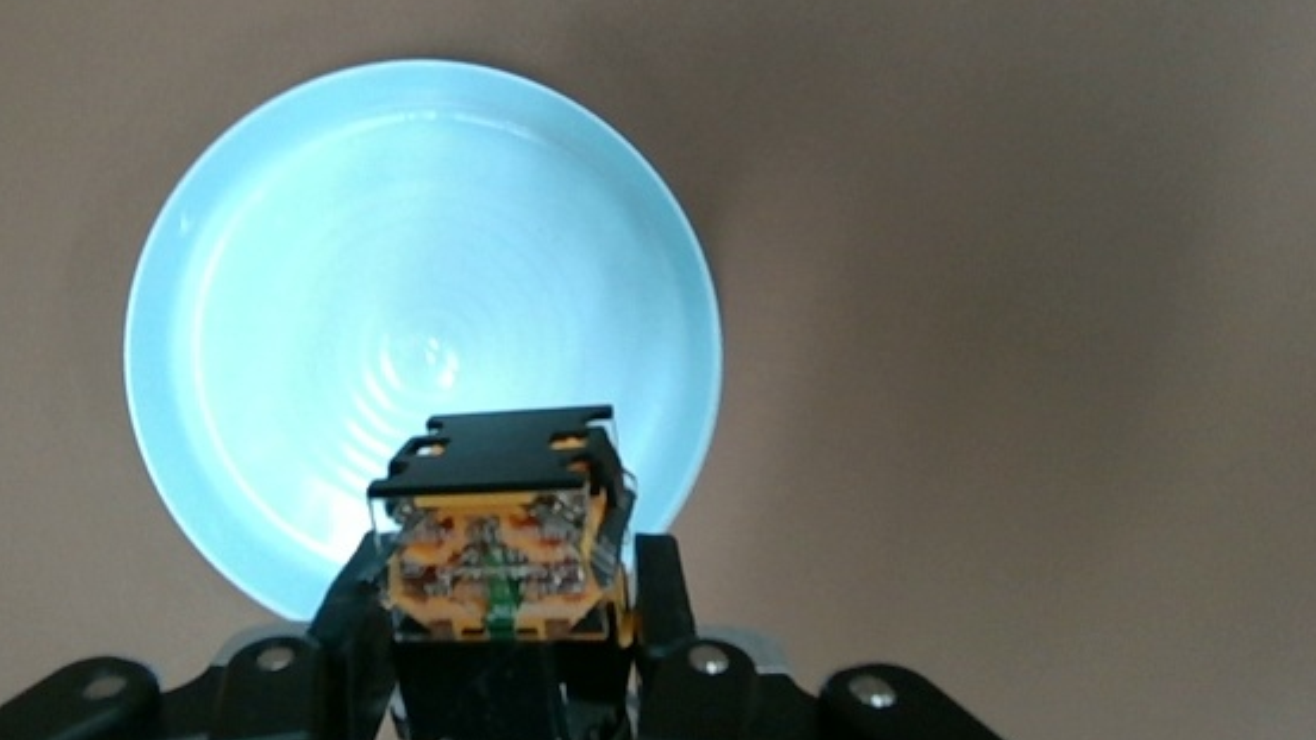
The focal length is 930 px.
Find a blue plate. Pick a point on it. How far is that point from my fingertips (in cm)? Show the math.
Where the fingertips would meet: pixel (516, 615), depth ≈ 16.4 cm
Blue plate: pixel (410, 243), depth ≈ 29.9 cm
Forward = object depth - fingertip depth = 29.9 - 16.4 = 13.5 cm
Right of the fingertips ≈ -4.2 cm
Down from the fingertips ≈ -7.0 cm
Total distance = sqrt(forward^2 + right^2 + down^2) = sqrt(13.5^2 + (-4.2)^2 + (-7.0)^2) = 15.8 cm
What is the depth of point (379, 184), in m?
0.30
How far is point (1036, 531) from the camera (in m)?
0.32
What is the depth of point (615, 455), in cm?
13.4
